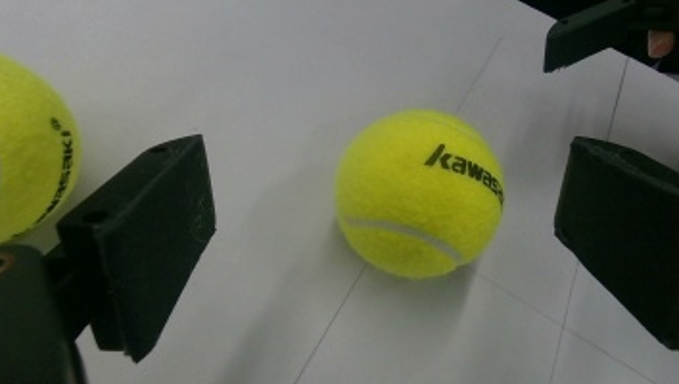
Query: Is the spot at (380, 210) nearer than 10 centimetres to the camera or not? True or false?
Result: false
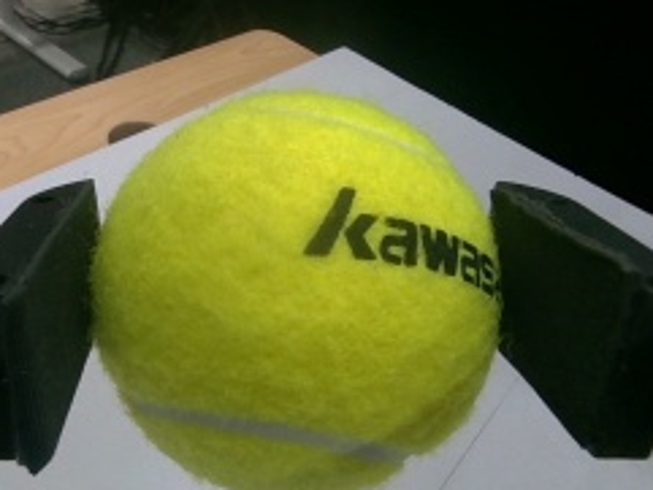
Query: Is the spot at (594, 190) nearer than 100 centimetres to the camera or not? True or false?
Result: true
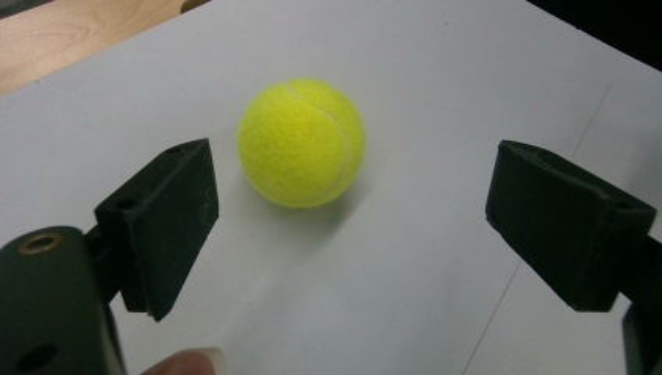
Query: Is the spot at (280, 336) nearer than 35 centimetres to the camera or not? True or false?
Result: true
